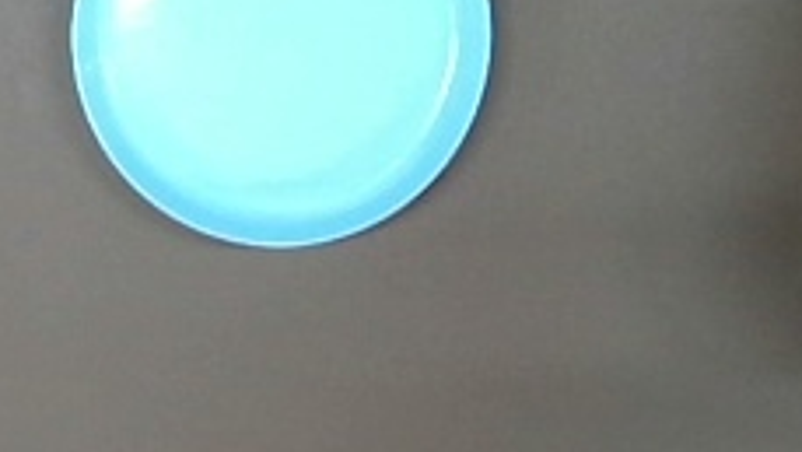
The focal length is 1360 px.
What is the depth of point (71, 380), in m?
0.650
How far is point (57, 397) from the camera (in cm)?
65.2
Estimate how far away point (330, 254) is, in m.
0.634
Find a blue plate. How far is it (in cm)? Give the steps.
Pixel: (285, 1)
Opposite edges: (75, 35), (488, 35)
Size in the image = 488 - 75 = 413 px
Real size ~ 18.4 cm
Depth = focal length * real size / size in the image = 1360 * 18.4 / 413 = 60.6 cm
